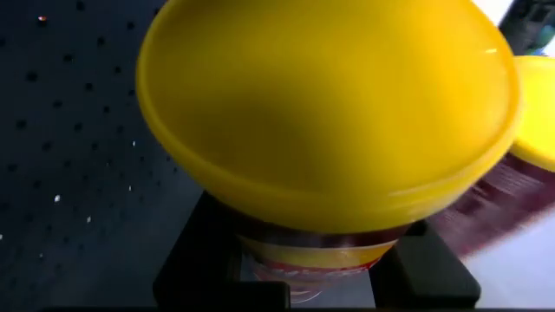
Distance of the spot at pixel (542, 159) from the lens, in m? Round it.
0.11
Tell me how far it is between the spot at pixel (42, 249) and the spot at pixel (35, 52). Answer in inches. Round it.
7
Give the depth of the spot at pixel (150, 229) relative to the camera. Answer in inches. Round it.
12
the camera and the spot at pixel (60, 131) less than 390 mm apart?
Yes.
